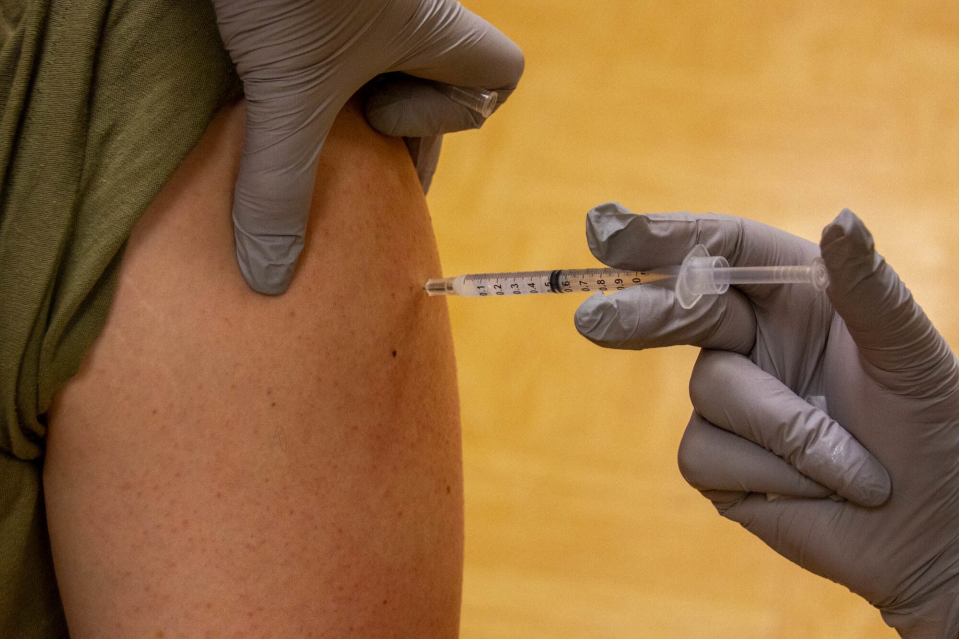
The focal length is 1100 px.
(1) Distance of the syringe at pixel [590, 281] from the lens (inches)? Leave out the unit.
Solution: 14.4
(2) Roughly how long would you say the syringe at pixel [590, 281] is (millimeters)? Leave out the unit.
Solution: 130
